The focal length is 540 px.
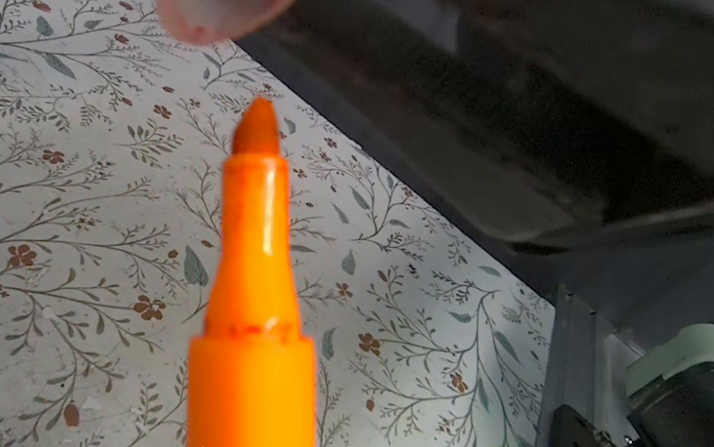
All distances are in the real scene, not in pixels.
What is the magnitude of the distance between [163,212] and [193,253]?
38 millimetres

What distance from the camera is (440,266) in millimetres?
532

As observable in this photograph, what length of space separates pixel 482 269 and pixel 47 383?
436 millimetres

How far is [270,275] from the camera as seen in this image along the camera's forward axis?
0.060 metres

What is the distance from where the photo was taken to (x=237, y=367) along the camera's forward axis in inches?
2.23

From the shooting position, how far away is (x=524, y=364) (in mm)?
495

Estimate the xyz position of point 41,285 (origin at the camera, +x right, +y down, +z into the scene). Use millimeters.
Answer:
(-170, 31, 264)

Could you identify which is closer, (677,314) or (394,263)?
(394,263)

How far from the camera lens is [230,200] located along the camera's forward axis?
62mm

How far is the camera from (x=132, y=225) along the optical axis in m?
0.334

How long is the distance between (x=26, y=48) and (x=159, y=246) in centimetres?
20.8

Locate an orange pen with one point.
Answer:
(250,437)

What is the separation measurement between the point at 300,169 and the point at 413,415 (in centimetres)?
23.7

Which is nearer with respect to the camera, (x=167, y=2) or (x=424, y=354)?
(x=167, y=2)

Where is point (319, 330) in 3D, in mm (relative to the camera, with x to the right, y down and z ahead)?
(-28, 69, 371)

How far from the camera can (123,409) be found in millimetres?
245

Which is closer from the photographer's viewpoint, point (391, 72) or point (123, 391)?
point (391, 72)

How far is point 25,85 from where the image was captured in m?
0.365
